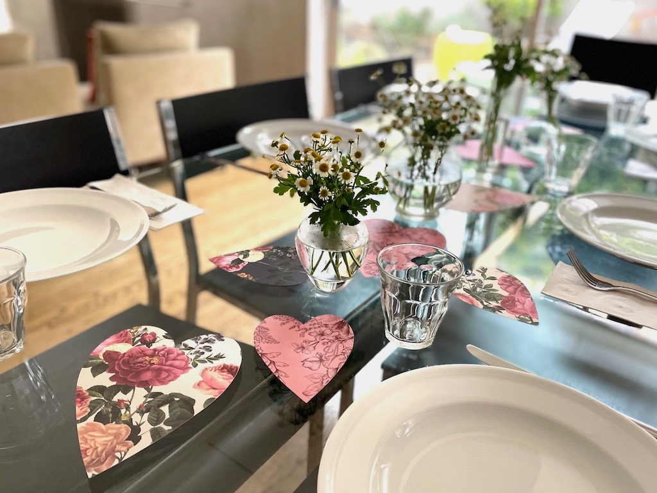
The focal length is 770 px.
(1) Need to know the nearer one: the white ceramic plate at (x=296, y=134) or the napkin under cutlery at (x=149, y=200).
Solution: the napkin under cutlery
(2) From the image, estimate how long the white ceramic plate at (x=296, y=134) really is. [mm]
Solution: approx. 235 mm
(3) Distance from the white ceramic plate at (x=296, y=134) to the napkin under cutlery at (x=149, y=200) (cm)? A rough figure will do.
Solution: approx. 36 cm
